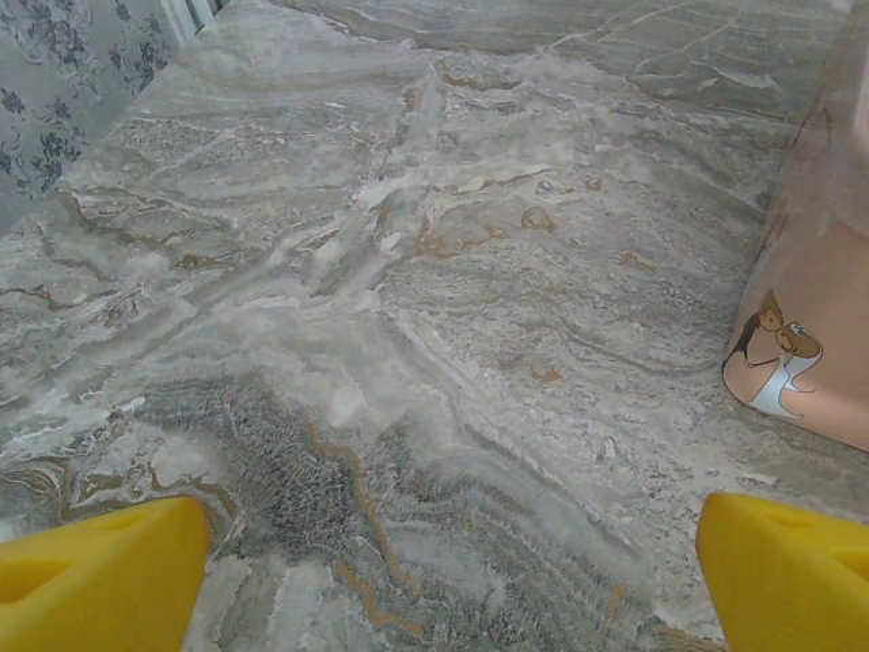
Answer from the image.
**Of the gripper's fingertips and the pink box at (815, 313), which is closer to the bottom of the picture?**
The gripper's fingertips are closer to the bottom edge than the pink box at (815, 313).

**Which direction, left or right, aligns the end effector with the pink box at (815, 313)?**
I'm going with right.

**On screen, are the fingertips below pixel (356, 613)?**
No.

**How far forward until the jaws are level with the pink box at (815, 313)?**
Something like 0.049 m.

